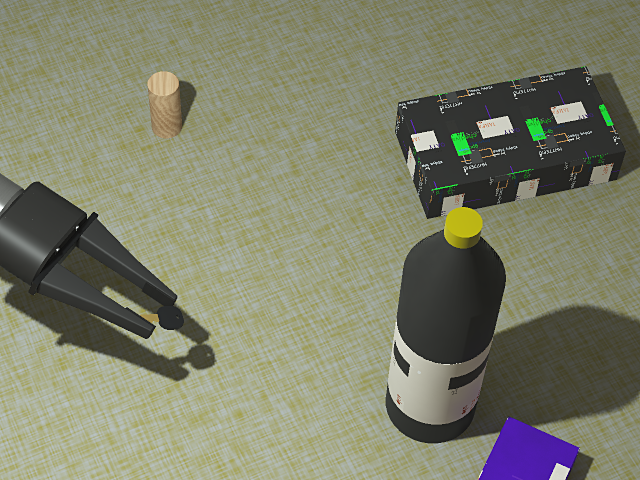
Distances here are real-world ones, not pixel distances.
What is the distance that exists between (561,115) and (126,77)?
1.578 ft

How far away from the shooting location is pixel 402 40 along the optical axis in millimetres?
1780

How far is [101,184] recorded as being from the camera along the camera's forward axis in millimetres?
1656

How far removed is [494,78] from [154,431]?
0.570 metres

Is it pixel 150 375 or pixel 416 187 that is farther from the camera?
pixel 416 187

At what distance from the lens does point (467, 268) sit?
4.207ft

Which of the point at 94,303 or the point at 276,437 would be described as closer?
the point at 94,303

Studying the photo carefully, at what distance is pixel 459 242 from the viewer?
4.140ft

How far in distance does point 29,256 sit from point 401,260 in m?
0.409

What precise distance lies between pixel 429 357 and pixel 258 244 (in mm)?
315

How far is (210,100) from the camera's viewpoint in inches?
67.84

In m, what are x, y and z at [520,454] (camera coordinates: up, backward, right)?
(-0.201, -1.463, 0.188)

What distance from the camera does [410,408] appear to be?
145.4cm

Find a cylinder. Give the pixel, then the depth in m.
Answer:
(165, 104), 1.643 m

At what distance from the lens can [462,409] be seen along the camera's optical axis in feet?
4.768

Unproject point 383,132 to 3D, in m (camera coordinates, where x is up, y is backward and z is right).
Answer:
(0.117, -1.705, 0.069)

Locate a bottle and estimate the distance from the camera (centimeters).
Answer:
(444, 330), 132.2 centimeters

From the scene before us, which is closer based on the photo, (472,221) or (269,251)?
(472,221)

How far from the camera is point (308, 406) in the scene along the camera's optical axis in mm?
1516
